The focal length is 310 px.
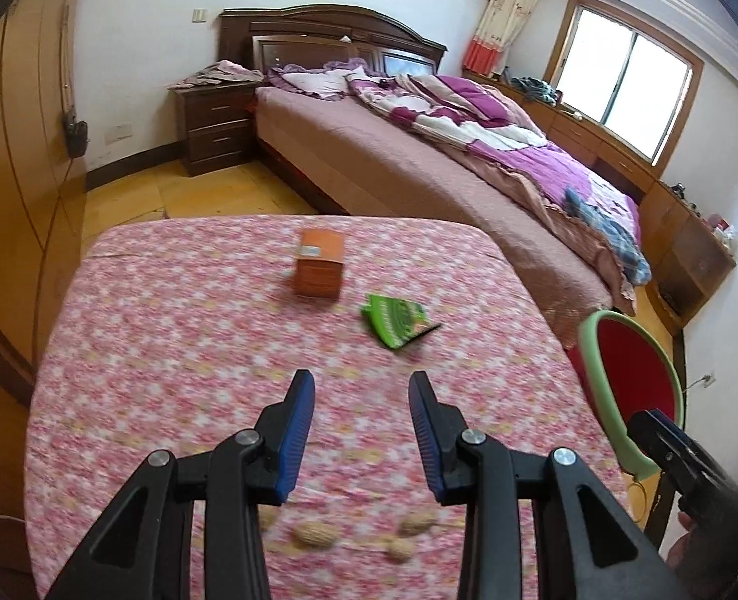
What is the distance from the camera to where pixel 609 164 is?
1982 millimetres

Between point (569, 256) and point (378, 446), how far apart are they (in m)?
0.747

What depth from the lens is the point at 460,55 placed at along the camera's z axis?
2.423m

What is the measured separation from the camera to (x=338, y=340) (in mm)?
269

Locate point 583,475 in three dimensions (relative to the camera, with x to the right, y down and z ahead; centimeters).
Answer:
(5.5, 4.4, 5.4)

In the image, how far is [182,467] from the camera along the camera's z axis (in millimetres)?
63

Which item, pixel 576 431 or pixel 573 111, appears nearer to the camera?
pixel 576 431

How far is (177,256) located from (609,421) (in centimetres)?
50.5

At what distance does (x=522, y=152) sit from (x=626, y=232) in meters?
0.699

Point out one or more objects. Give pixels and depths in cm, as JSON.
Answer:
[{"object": "dark nightstand", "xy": [216, 128], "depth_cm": 134.3}, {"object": "green-rimmed red bin", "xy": [614, 369], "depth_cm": 39.2}, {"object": "orange box", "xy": [321, 263], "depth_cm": 26.4}, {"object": "crumpled green wrapper", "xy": [397, 321], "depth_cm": 28.7}, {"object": "bed", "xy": [394, 159], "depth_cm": 92.2}, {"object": "pink flowered cloth", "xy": [169, 369], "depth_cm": 21.1}]

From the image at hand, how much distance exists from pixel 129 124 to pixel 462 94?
1925 mm

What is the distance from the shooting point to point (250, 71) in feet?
4.266

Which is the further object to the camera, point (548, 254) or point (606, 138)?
point (606, 138)

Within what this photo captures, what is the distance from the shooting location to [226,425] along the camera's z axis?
0.195 metres

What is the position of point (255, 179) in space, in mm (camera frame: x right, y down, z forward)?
(-615, -658, 1508)

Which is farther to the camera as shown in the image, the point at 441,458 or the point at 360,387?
the point at 360,387

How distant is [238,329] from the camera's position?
25.4 cm

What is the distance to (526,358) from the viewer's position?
0.295m
